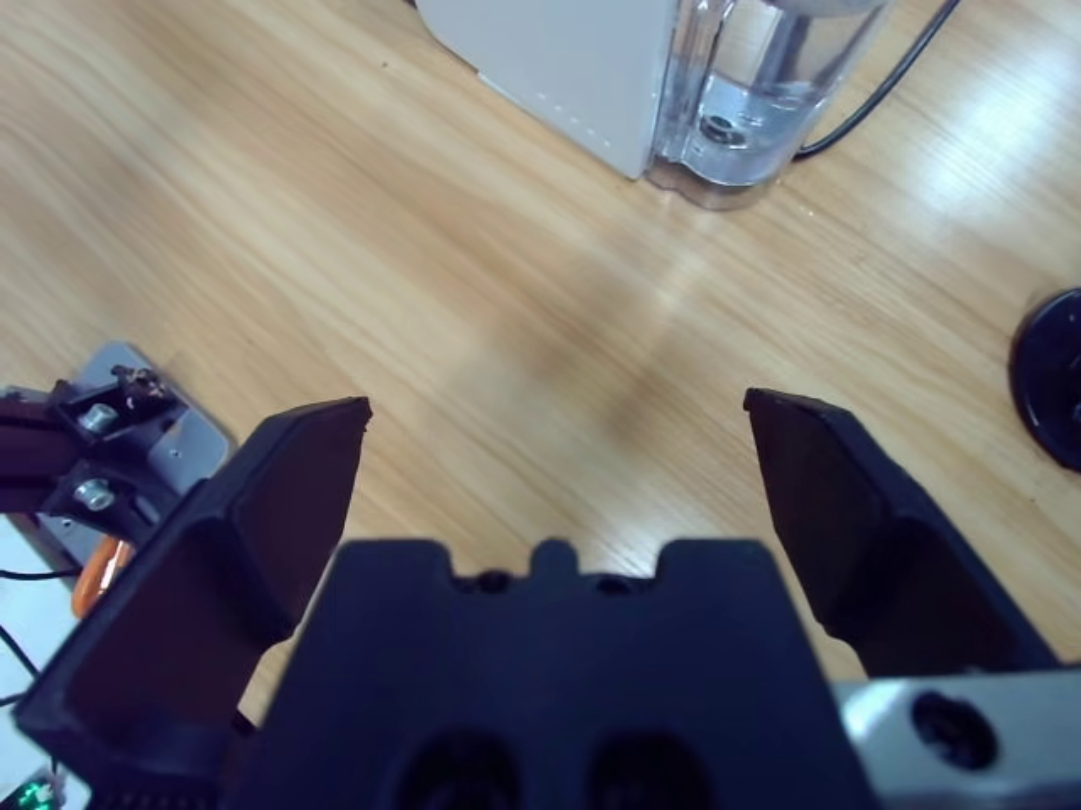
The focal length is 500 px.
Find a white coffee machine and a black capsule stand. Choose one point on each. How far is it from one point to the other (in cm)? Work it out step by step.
White coffee machine: at (573, 61), depth ≈ 25.0 cm
Black capsule stand: at (1058, 373), depth ≈ 26.5 cm
Offset in the image plane ≈ 30.6 cm
Depth offset = 26.5 - 25.0 = 1.5 cm
Straight-line distance = sqrt(offset in the image plane^2 + depth offset^2) = sqrt(30.6^2 + 1.5^2) = 30.6 cm
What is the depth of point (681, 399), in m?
0.28
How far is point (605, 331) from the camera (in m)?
0.29
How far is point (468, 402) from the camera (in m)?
0.29
